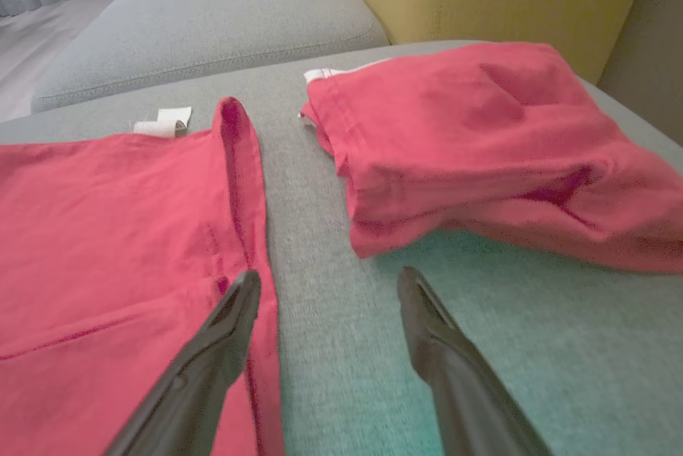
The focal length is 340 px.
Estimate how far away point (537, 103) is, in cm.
17.5
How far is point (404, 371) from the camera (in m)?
0.127
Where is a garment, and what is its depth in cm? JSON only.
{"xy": [473, 143], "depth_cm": 13.8}
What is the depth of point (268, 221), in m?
0.176
